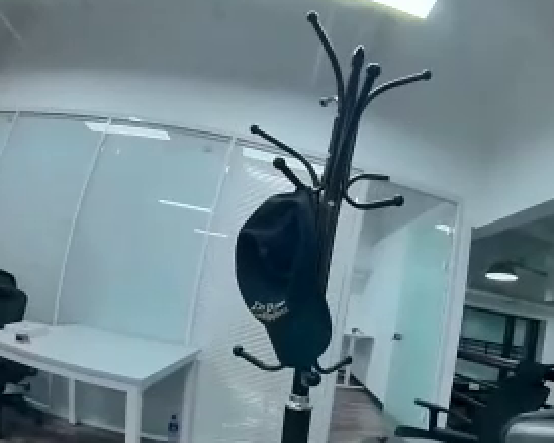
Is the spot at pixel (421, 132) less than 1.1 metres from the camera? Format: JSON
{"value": false}
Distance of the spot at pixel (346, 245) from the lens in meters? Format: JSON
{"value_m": 2.34}
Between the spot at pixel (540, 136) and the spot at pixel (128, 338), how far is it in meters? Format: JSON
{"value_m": 3.35}
